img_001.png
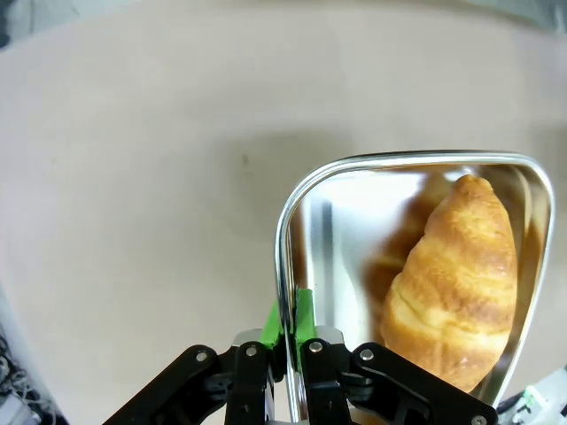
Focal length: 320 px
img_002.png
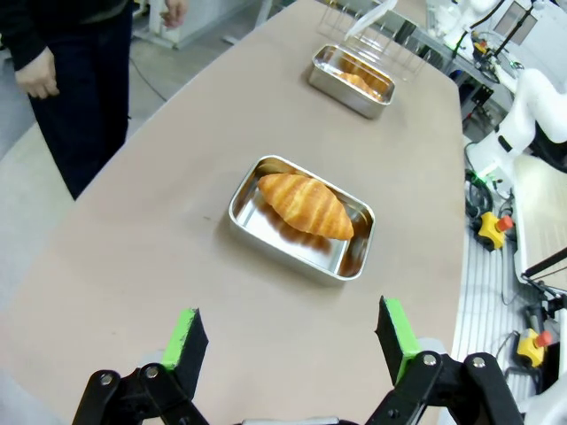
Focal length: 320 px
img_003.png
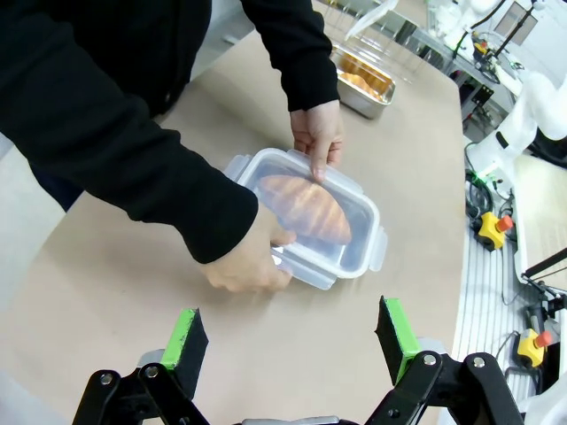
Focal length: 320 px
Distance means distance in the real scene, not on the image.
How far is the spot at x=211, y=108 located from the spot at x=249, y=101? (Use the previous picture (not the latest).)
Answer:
2.9 inches
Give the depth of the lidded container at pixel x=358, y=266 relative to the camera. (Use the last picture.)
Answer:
15.3 inches
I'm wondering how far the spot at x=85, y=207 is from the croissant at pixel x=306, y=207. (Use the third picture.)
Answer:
11.7 inches
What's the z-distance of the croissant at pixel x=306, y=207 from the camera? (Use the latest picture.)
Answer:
16.6 inches
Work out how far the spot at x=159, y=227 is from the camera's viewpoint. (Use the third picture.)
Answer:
15.5 inches
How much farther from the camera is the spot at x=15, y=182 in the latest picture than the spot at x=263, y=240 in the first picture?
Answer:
35.3 inches
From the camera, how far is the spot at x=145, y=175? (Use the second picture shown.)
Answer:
16.7 inches
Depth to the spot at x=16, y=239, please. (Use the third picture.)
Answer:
42.7 inches
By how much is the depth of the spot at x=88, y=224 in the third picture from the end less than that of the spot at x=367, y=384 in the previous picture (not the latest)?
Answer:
4.2 inches
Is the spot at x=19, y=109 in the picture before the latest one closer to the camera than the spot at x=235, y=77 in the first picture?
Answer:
no
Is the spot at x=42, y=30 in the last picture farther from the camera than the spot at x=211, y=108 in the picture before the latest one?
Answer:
no
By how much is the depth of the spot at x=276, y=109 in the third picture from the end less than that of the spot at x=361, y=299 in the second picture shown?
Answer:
6.6 inches
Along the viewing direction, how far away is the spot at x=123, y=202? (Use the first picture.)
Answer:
10.6 inches
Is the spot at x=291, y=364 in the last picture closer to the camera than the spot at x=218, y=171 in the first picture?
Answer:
no
